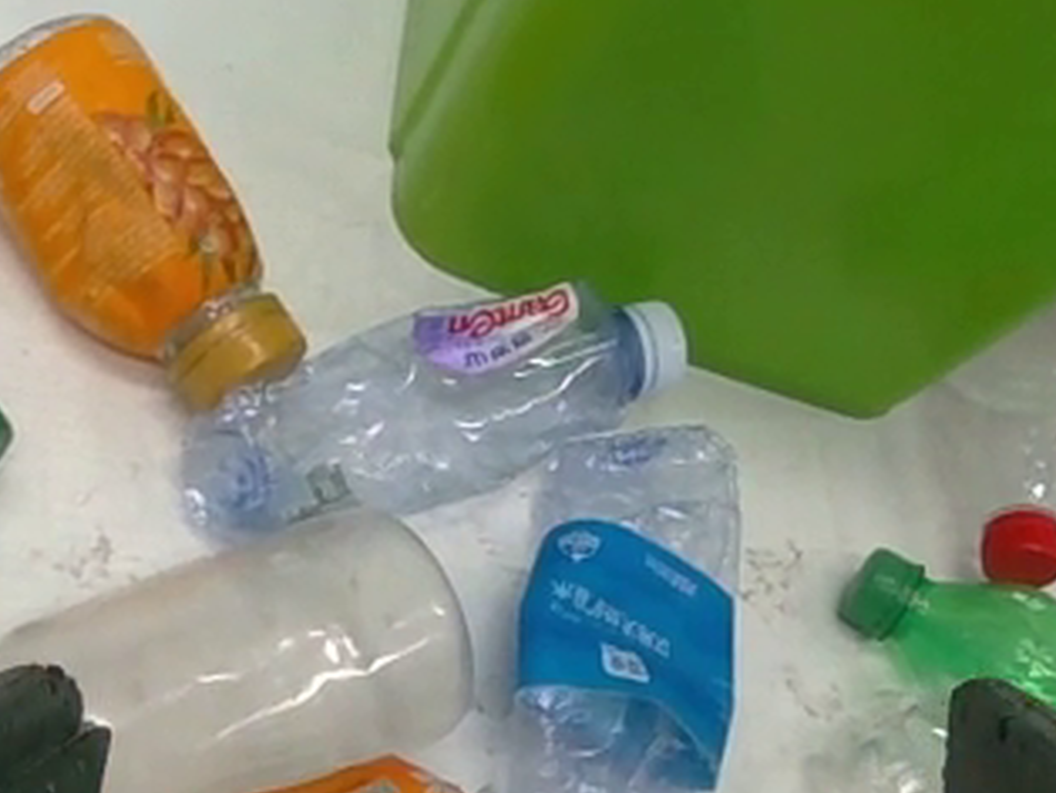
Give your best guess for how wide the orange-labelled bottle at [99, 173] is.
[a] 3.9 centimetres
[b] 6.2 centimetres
[b]
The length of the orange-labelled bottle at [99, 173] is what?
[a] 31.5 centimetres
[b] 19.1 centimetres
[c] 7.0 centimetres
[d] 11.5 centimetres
[d]
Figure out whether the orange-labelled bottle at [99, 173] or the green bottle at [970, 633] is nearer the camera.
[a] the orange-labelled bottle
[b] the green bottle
[a]
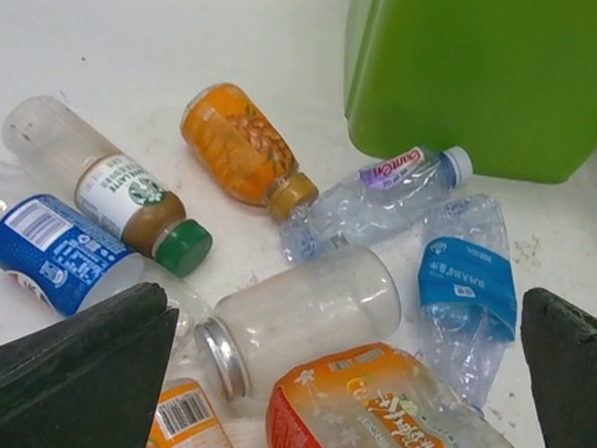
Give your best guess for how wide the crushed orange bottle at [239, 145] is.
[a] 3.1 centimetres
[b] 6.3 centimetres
[b]
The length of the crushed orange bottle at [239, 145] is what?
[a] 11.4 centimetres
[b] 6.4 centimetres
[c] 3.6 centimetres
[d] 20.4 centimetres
[a]
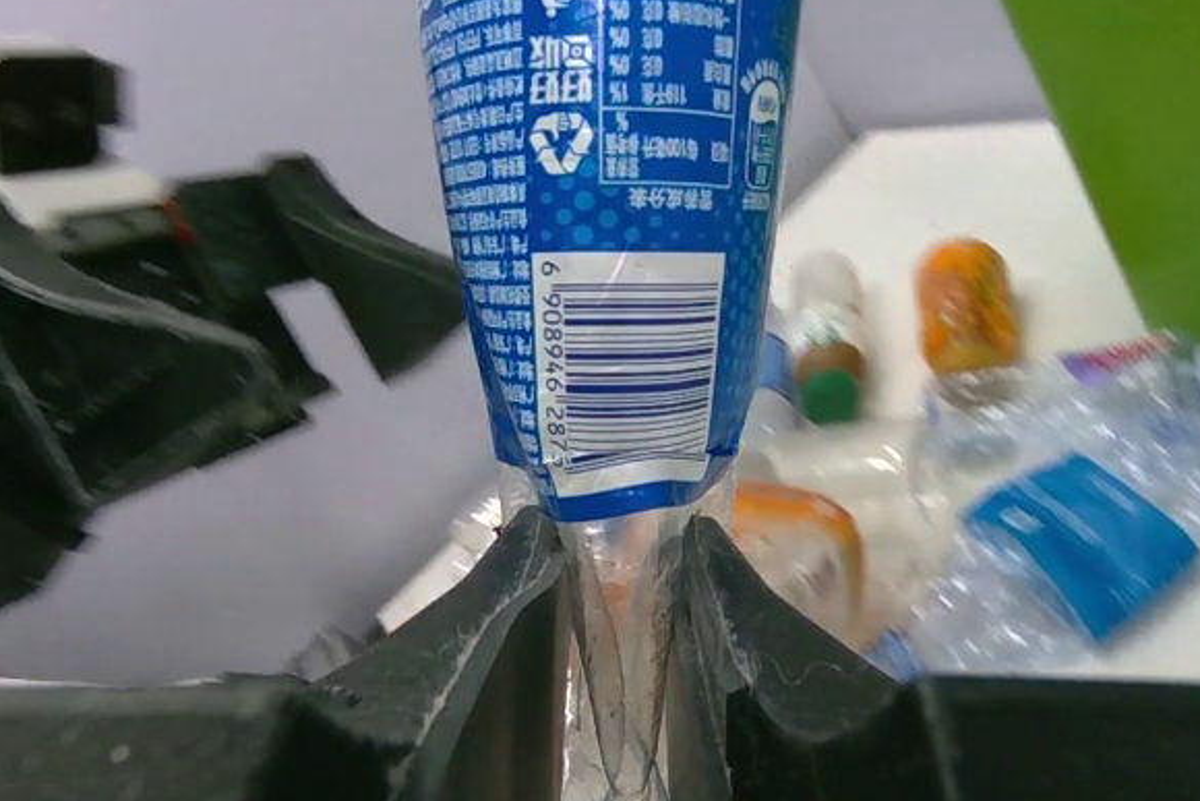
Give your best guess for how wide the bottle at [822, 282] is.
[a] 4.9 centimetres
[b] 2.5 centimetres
[a]
